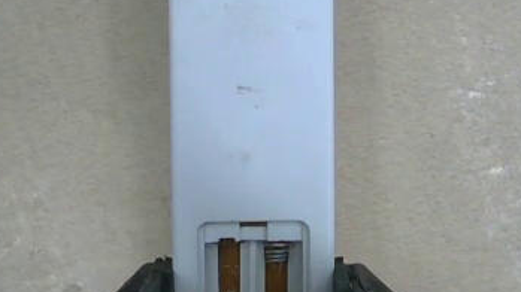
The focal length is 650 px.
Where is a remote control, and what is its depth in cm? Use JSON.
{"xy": [248, 73], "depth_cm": 13.3}
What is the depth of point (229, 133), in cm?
13.2
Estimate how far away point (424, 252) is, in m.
0.19
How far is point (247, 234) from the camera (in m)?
0.13
